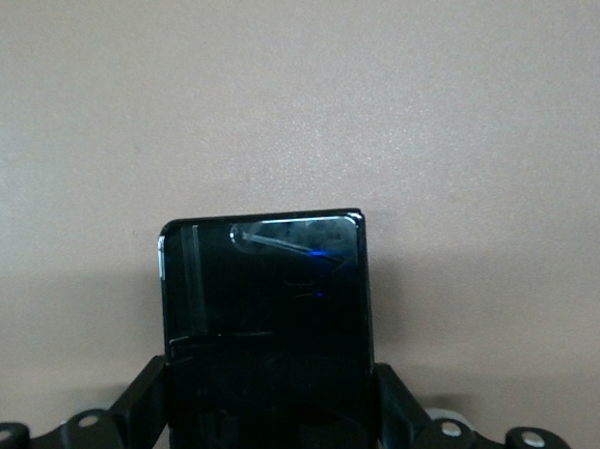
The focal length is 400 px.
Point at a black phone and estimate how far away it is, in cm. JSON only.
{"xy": [267, 290], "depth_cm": 13.3}
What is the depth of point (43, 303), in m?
0.150
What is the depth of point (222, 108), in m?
0.146
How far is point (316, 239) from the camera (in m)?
0.131
